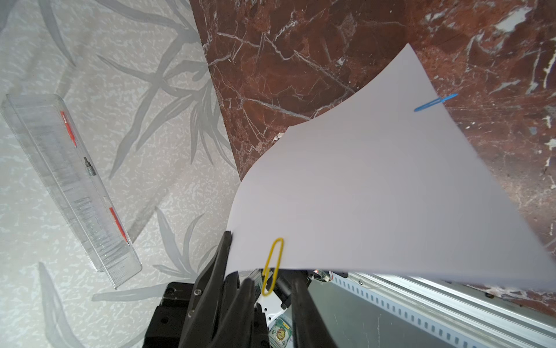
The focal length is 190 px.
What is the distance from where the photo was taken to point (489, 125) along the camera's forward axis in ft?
0.745

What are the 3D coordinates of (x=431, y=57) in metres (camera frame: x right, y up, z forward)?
(0.194, 0.134, 0.238)

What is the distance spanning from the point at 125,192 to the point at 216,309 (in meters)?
0.484

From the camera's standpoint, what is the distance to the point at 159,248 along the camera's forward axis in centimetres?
56.7

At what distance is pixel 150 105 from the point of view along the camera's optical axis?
0.509 meters

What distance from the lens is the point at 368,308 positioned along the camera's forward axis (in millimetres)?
475

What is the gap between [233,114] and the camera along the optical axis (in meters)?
0.540

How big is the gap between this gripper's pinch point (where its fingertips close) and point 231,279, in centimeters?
6.5

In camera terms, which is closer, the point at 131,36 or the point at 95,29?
the point at 95,29

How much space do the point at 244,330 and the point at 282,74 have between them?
40.0 centimetres

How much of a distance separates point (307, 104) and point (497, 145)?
262 mm

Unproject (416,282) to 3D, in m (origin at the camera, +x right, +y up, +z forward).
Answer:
(0.272, -0.186, 0.366)

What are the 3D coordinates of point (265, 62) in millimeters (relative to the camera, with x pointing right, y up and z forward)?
(-12, 217, 403)

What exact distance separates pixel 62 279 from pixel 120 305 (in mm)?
149

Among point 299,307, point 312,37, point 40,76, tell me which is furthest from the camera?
point 40,76

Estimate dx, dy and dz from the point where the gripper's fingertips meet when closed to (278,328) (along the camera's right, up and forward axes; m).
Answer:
(0.028, -0.561, 0.743)

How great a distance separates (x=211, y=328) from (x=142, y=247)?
1.671 ft

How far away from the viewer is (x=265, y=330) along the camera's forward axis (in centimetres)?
18.2

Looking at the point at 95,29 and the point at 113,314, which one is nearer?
the point at 95,29

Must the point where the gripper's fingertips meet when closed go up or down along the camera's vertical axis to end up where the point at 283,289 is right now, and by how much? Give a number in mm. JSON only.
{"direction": "down", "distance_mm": 178}

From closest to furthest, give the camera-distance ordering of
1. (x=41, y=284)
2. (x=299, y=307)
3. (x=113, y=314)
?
(x=299, y=307) → (x=41, y=284) → (x=113, y=314)

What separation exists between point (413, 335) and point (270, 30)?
0.650 m

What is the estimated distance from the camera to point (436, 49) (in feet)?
0.762

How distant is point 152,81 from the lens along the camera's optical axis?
1.659 ft

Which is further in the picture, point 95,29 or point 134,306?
point 134,306

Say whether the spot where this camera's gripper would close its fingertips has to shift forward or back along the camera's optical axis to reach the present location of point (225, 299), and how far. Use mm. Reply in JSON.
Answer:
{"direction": "forward", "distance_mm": 50}

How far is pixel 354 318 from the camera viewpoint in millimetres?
526
